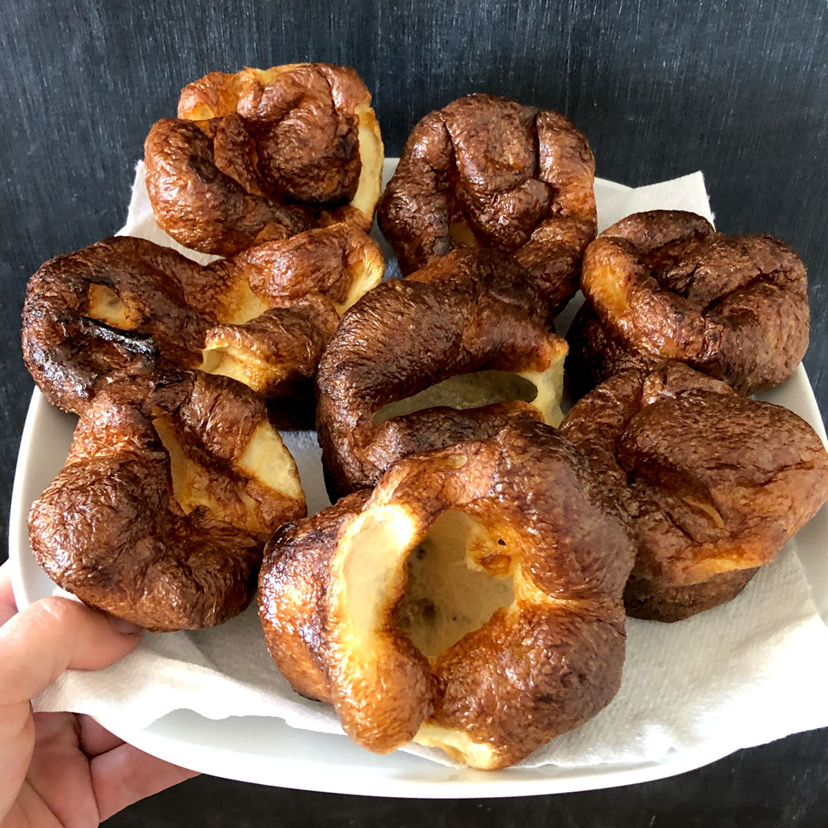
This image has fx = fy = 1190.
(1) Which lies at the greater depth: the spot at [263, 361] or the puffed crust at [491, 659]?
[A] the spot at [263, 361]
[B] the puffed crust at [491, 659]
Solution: A
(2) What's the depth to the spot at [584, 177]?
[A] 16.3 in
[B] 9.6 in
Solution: A
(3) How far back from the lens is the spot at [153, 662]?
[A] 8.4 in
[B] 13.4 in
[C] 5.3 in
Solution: B
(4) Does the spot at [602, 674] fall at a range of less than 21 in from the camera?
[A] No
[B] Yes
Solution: B
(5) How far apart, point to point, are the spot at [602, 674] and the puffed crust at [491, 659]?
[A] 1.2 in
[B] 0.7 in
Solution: A
